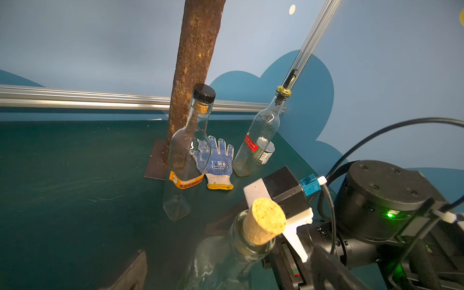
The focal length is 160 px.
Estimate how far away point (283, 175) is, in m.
0.14
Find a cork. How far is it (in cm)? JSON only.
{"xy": [265, 225], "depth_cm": 11.2}
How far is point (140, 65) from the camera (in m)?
0.44
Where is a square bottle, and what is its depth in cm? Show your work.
Position in the image: (186, 155)
Edges: (168, 150), (210, 155)
Size in pixels = √((210 - 168)² + (155 - 150)²) = 42 px
Physical size ≈ 6.4 cm
Depth = focal length × physical size / size in pixels = 160 × 6.4 / 42 = 24.4 cm
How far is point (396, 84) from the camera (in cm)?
48.9
